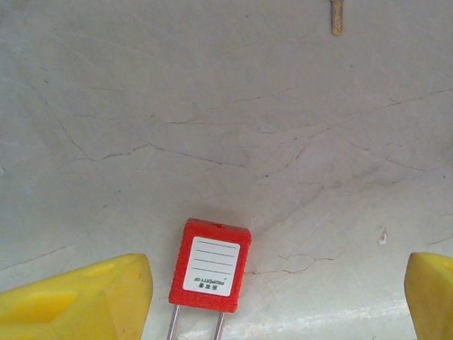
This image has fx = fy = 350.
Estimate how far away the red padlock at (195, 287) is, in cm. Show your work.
Physical span ≈ 3.8 cm
Endpoints: (172, 283), (238, 297)
Span in pixels = √((238 - 172)² + (297 - 283)²) = 67 px
Depth = focal length · physical span / span in pixels = 350 · 3.8 / 67 = 19.9 cm
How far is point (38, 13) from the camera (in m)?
0.210
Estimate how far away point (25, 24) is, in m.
0.209
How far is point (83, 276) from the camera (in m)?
0.076
